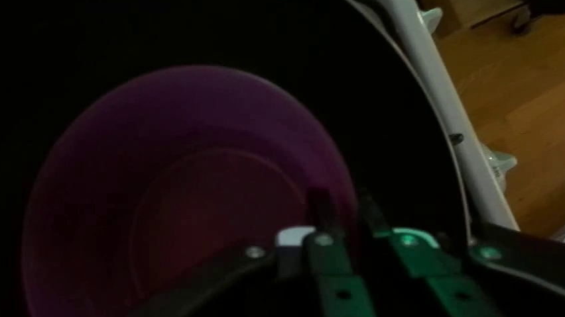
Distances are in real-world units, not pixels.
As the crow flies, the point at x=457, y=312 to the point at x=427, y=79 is 10.4 inches.
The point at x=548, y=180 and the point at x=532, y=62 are 15.9 inches apart.
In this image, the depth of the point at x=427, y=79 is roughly 13.3 inches.
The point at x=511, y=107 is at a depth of 65.6 inches.
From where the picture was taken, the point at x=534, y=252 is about 9.9 inches away.
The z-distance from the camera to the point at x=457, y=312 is 3.7 inches.
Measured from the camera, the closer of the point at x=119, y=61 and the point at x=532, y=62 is the point at x=119, y=61.
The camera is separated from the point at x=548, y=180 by 65.5 inches.
